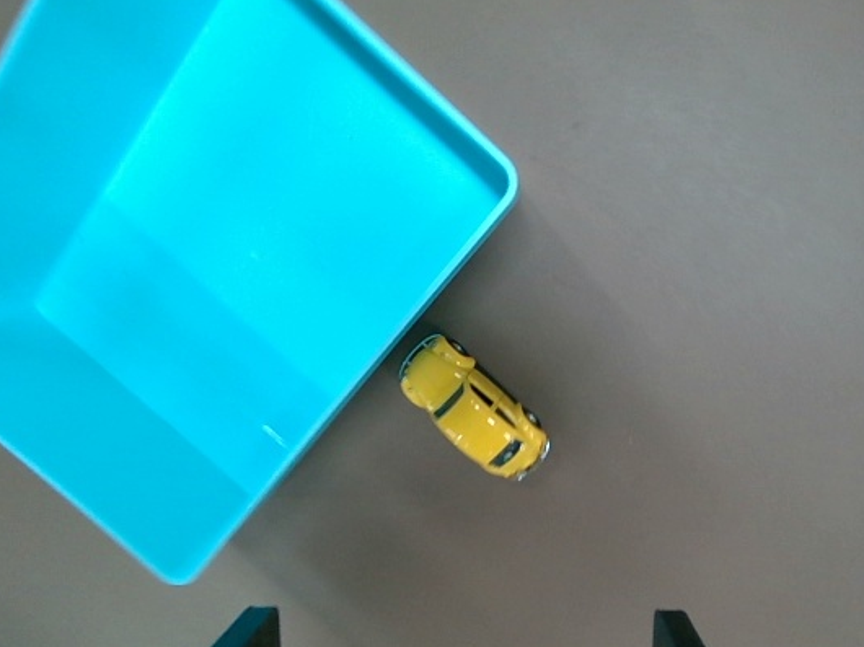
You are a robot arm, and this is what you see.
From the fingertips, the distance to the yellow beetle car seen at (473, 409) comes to 23.9 centimetres.
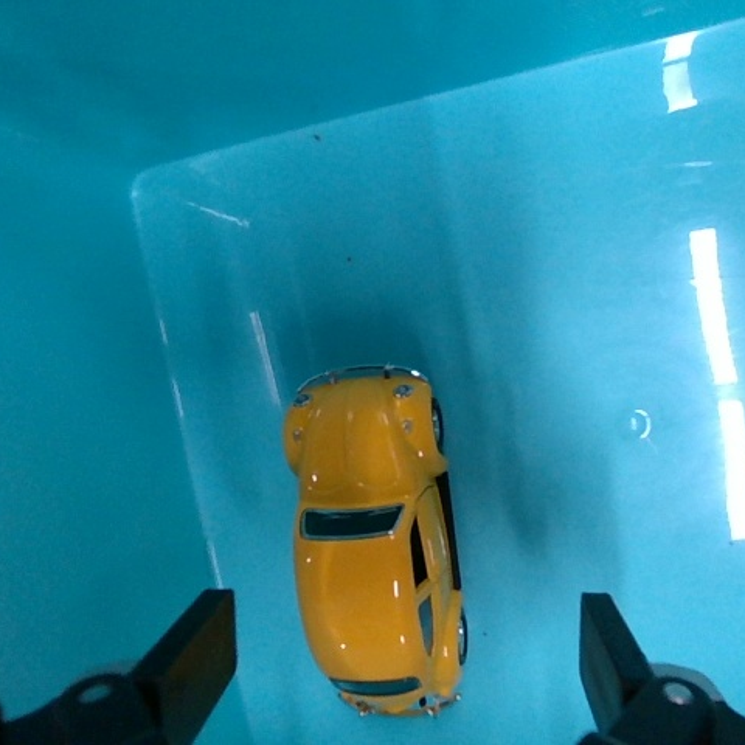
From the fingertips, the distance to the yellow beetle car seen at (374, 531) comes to 3.2 centimetres.
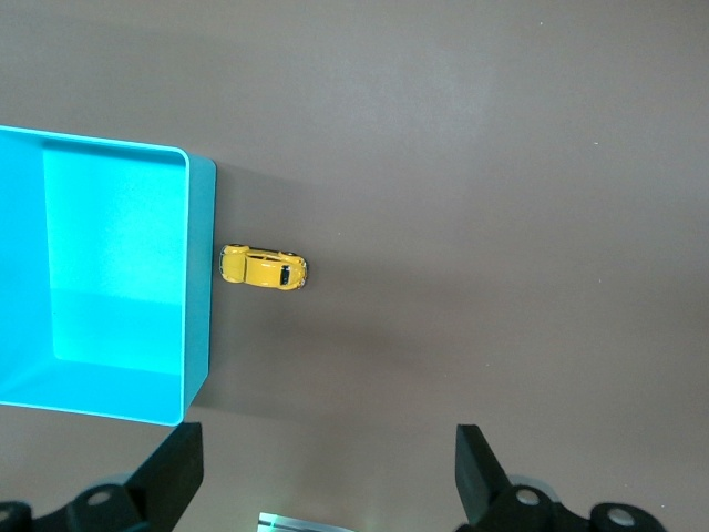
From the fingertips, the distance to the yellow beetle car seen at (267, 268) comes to 37.9 centimetres.
